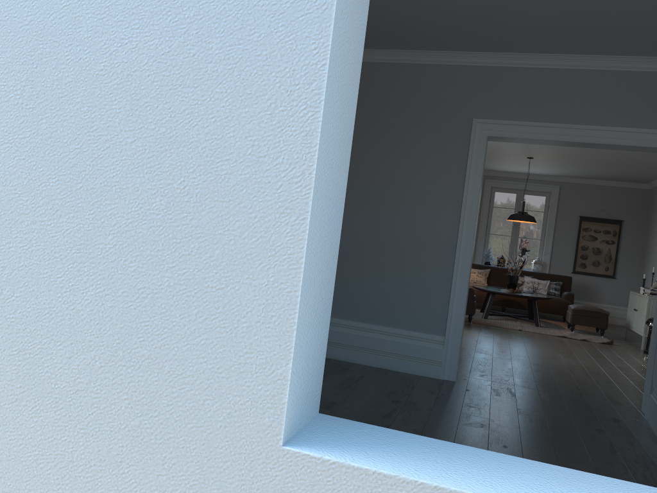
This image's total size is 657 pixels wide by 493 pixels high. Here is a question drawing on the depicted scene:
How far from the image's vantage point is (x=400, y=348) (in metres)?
4.88

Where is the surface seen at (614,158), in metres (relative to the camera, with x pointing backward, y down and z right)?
(-8.61, -1.28, 4.33)

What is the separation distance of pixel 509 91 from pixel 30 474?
449 cm

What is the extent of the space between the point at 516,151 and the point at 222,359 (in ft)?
29.1

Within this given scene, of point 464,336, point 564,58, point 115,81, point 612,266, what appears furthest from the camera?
point 612,266

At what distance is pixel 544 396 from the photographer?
464cm

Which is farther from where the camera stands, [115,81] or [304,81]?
[115,81]

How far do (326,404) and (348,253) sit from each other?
5.46 feet

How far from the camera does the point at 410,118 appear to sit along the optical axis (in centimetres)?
493

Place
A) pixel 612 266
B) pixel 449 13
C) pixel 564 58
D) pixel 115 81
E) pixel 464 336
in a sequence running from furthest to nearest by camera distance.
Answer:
pixel 612 266 → pixel 464 336 → pixel 564 58 → pixel 449 13 → pixel 115 81

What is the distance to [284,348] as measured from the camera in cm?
94

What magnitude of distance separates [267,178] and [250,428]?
1.38 ft

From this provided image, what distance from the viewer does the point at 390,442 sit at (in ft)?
3.32

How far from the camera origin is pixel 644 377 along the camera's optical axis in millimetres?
5997

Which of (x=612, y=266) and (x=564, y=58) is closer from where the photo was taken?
(x=564, y=58)

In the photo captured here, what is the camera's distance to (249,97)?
37.8 inches

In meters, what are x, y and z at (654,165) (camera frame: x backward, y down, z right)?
(-8.84, -1.19, 5.07)

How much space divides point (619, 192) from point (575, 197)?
795 mm

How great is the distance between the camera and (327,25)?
3.03ft

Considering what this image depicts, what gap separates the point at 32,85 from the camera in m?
1.09

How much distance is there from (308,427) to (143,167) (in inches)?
21.9

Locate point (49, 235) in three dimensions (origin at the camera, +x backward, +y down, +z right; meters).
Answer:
(-1.07, -0.01, -0.53)

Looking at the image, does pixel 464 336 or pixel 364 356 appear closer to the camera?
pixel 364 356
